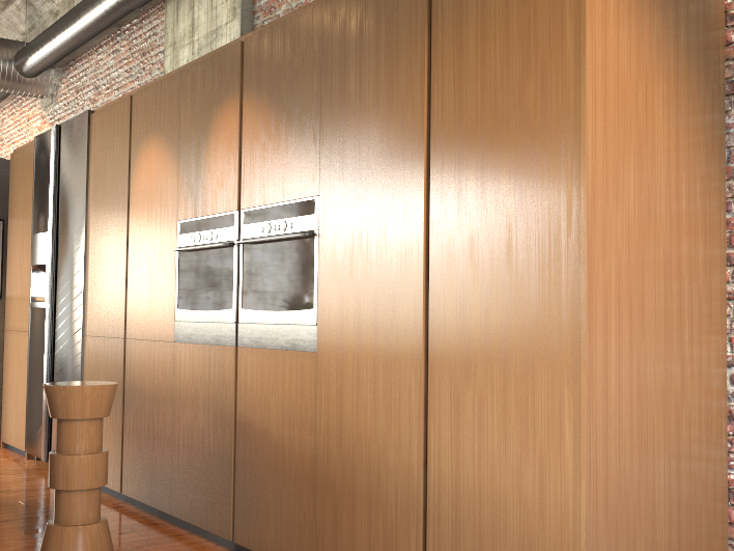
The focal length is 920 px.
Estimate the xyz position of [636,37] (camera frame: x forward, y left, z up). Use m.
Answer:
(3.41, -1.02, 0.90)

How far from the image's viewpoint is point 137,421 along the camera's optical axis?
658 cm

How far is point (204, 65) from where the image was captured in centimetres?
588

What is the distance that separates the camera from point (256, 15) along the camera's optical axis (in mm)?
7318

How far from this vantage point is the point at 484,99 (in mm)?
3691

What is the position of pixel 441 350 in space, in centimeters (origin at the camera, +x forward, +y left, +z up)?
(386, -31, -31)

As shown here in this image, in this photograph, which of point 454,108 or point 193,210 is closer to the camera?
point 454,108

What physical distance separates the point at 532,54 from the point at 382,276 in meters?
1.27

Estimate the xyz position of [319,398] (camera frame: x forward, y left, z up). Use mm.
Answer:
(4629, 234, -618)

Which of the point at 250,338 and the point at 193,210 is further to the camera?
the point at 193,210

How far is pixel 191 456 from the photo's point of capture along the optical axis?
584cm

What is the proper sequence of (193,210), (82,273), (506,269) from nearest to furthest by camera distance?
(506,269) → (193,210) → (82,273)

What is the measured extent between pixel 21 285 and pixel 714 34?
7312 mm

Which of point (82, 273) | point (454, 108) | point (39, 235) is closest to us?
point (454, 108)

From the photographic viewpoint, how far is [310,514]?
466 centimetres

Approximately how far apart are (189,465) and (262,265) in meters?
1.52

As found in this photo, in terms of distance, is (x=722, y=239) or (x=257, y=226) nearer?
(x=722, y=239)

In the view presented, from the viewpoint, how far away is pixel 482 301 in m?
3.66

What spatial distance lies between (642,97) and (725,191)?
622 mm

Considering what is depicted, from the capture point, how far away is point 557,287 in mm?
3328

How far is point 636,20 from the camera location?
3.42 metres

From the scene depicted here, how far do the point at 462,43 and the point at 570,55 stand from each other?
631 millimetres

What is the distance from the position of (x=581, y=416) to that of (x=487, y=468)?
544mm
